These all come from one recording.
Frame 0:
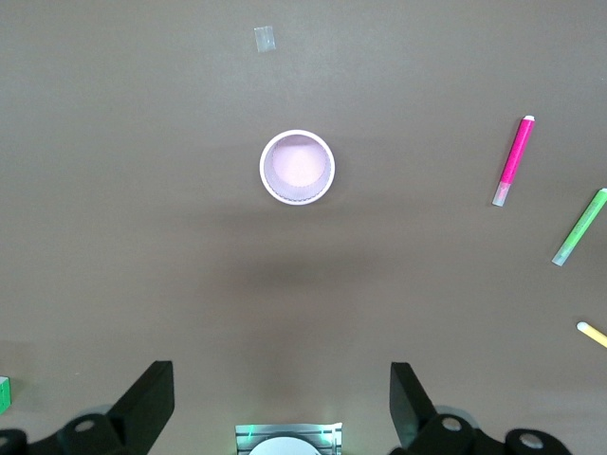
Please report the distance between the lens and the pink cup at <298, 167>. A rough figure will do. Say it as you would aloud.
Fifty-three centimetres

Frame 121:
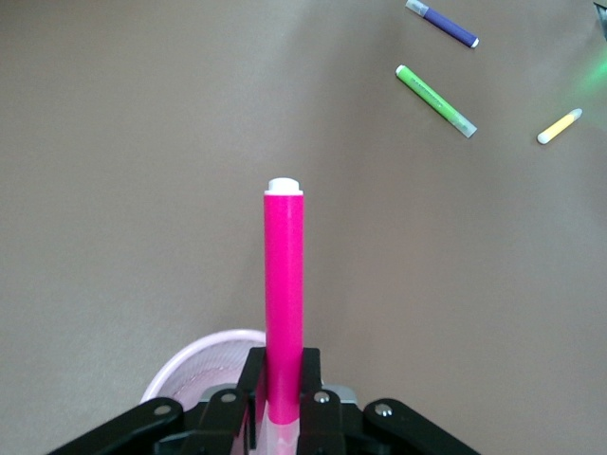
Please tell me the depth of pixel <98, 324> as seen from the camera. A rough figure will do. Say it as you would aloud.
Twenty-five centimetres

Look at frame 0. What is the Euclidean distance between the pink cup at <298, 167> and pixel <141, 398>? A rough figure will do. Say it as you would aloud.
Forty-three centimetres

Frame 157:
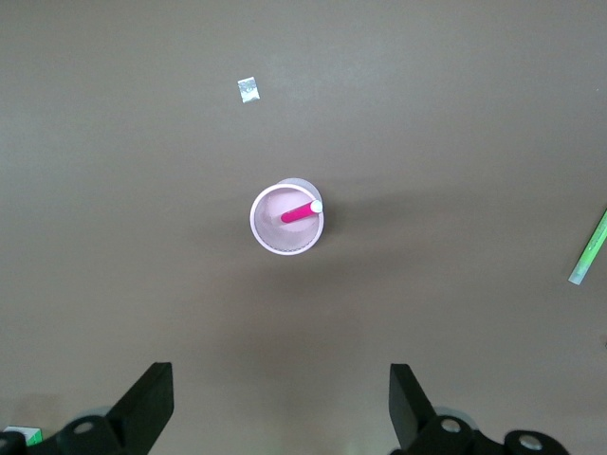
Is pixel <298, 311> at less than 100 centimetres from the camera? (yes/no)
Yes

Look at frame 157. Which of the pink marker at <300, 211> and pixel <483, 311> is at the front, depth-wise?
The pink marker at <300, 211>

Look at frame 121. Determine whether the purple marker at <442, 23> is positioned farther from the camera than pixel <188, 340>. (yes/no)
Yes

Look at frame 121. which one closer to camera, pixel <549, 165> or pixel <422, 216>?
Pixel <422, 216>

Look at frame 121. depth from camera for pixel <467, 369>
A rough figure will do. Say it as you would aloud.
Thirty-one centimetres

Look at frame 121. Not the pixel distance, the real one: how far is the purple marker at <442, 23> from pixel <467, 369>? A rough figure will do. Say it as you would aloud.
Fifty-two centimetres

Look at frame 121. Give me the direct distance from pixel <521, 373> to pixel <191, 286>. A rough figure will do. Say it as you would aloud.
Thirty centimetres

